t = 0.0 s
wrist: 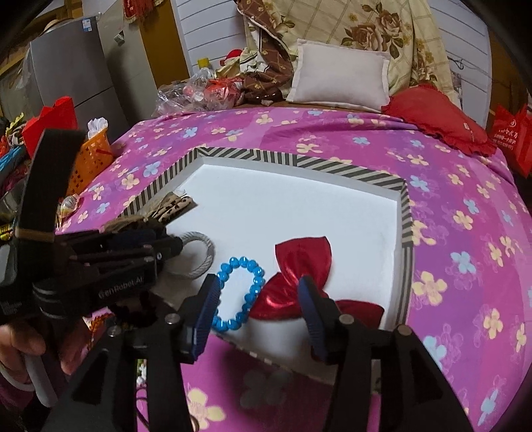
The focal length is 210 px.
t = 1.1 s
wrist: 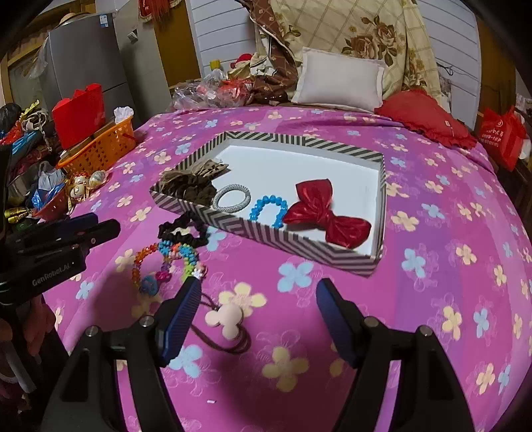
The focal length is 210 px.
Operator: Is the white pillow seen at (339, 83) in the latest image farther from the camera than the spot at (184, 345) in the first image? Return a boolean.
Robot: True
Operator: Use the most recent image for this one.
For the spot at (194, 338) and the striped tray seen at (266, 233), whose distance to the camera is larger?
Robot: The striped tray seen at (266, 233).
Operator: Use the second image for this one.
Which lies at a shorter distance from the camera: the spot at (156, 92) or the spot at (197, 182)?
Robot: The spot at (197, 182).
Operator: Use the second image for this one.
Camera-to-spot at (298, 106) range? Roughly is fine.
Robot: 77 centimeters.
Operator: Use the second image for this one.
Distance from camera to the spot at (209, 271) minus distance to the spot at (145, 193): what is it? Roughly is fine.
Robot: -14 centimeters.
